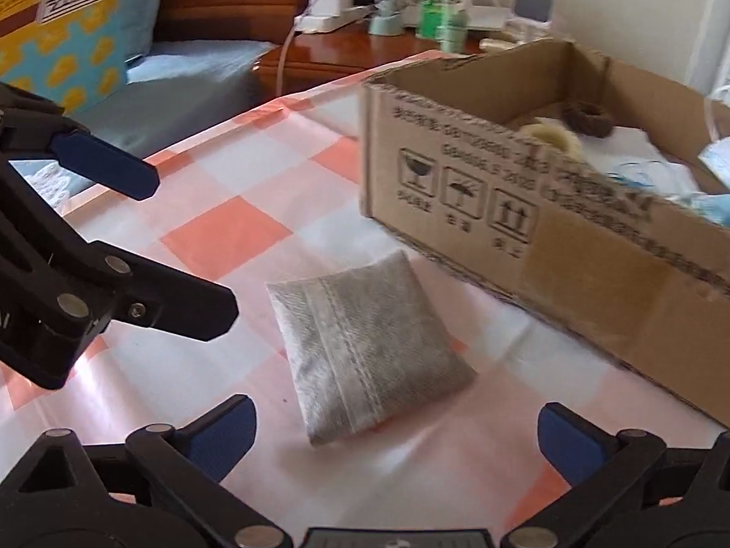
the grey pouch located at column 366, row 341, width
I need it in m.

About 0.062 metres

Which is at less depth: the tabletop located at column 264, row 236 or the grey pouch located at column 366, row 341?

The grey pouch

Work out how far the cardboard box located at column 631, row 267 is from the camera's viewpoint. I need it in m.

About 0.156 metres

